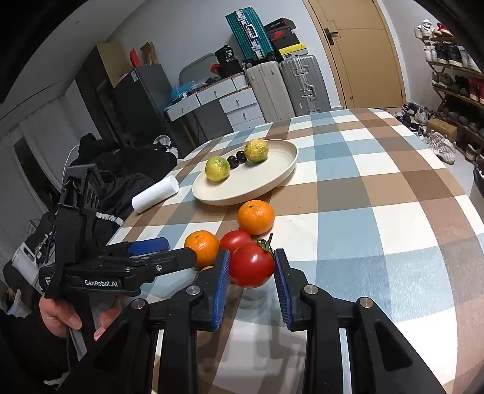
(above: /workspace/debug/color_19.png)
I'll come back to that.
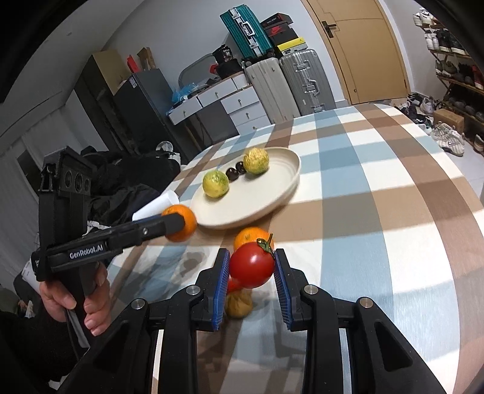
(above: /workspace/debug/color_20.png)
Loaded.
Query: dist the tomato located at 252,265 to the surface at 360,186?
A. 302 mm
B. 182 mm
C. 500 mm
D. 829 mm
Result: B
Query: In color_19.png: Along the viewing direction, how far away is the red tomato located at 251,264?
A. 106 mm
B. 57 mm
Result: A
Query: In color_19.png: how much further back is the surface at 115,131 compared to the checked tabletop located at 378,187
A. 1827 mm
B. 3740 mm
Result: A
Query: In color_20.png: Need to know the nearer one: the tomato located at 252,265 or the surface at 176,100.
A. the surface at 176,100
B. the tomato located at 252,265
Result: B
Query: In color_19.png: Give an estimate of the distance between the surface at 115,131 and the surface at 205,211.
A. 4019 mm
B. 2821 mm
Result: B
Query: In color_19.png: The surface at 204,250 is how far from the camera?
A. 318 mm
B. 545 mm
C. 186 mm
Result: C
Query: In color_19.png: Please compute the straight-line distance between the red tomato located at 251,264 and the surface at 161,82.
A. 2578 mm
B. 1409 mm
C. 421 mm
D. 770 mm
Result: A
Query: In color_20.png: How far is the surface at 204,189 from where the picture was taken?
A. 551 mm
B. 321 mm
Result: B
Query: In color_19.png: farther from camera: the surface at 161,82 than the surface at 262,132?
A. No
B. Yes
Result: B
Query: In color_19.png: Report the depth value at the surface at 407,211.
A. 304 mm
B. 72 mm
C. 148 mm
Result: C
